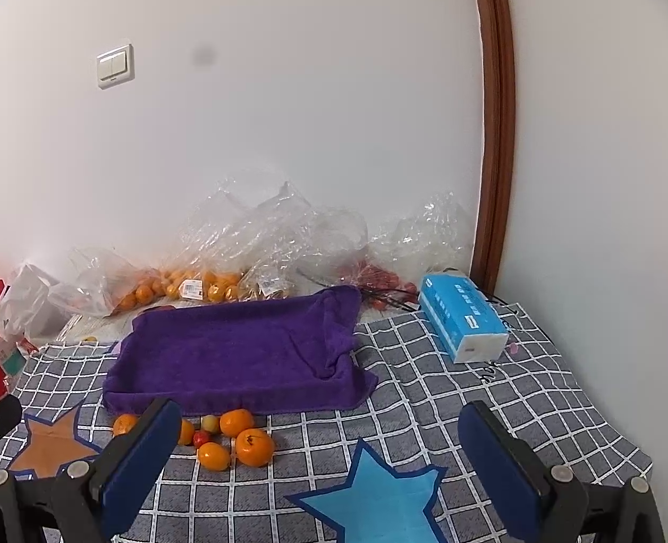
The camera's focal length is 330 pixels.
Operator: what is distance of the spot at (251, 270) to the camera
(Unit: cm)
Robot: 61 cm
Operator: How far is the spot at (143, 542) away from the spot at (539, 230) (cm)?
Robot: 78 cm
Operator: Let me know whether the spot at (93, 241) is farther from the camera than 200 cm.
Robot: nope
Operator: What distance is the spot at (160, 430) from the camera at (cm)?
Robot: 8 cm
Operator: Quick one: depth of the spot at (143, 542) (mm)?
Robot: 196 mm
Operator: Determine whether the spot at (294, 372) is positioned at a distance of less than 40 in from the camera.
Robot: yep
